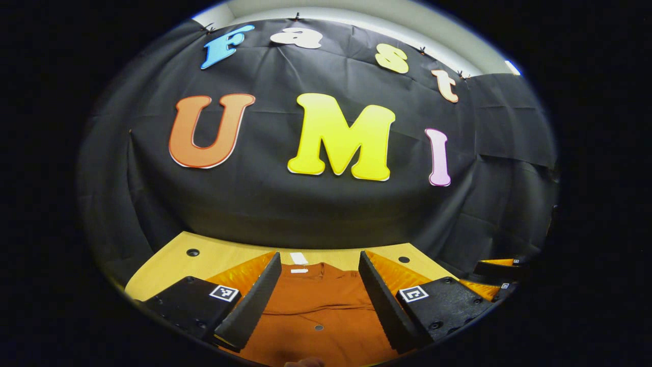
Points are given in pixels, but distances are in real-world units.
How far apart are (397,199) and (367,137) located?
289 millimetres

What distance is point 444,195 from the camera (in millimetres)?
655

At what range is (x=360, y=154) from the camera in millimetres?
531

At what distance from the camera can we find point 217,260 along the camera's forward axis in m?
0.436

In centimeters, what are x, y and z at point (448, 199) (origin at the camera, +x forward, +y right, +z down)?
(66.7, 64.4, 7.4)

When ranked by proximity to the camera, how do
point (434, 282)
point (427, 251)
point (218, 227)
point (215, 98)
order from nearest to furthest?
point (434, 282) → point (215, 98) → point (218, 227) → point (427, 251)

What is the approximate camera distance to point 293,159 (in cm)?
49.5

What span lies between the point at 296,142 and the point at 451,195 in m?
0.802

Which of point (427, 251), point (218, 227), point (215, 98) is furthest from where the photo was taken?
point (427, 251)

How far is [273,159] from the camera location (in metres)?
0.488

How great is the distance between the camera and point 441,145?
58.6 centimetres

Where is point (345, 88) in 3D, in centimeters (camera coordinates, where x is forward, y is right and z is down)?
(48.2, 7.3, -39.5)

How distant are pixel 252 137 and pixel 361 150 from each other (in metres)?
0.362

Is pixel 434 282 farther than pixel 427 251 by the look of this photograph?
No

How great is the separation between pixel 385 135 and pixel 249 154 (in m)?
0.472

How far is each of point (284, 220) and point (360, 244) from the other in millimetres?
344

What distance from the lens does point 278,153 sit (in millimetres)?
487

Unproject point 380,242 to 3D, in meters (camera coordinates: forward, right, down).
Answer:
(0.664, 0.253, 0.288)

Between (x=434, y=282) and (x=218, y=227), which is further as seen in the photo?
(x=218, y=227)

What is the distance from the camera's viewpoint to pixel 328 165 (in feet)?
1.706

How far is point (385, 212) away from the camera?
600mm

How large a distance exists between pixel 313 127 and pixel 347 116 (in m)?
0.129
